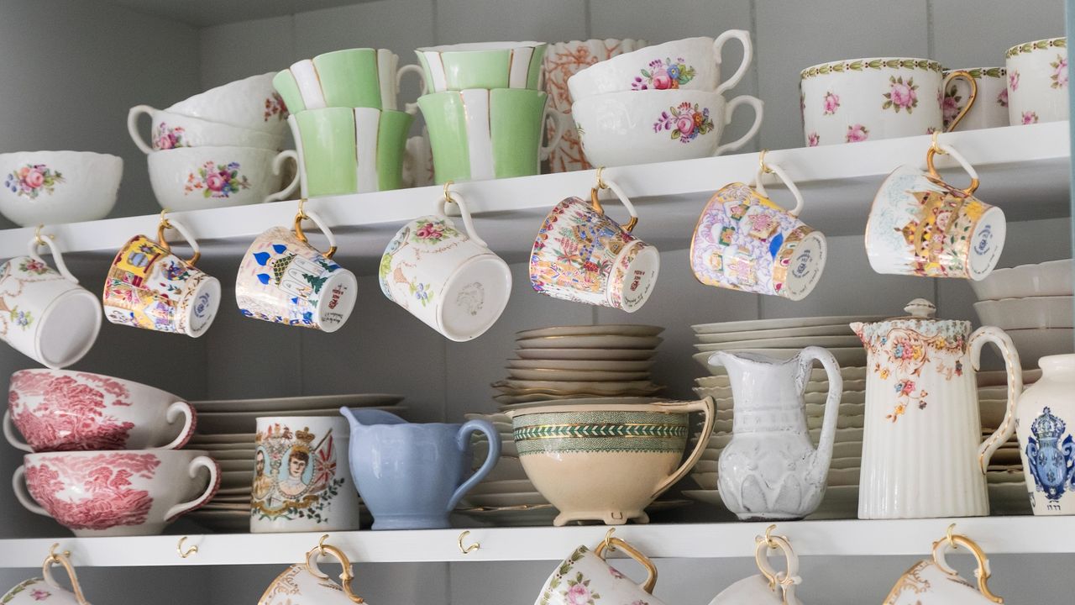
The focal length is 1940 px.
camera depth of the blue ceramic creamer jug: 140 cm.
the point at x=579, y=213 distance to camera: 133 cm.
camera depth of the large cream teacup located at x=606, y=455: 135 cm.
